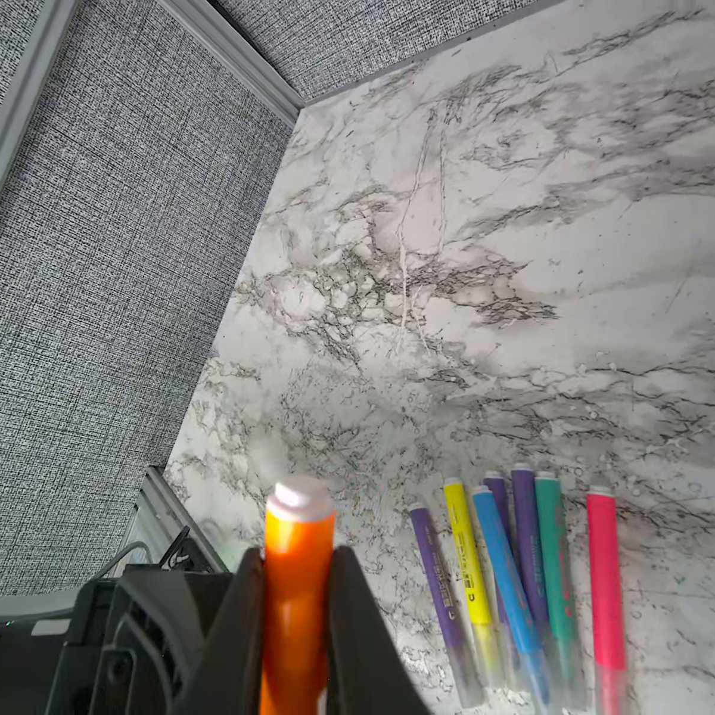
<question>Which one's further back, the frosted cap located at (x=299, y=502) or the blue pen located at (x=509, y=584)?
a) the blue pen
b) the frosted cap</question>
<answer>a</answer>
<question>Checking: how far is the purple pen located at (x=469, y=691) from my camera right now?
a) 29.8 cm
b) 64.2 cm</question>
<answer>a</answer>
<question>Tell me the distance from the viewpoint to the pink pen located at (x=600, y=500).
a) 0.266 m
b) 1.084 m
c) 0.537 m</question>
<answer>a</answer>
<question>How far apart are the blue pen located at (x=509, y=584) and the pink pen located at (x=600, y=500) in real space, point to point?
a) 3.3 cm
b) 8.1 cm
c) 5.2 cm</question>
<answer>b</answer>
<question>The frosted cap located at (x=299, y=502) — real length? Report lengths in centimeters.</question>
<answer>1.3 cm</answer>
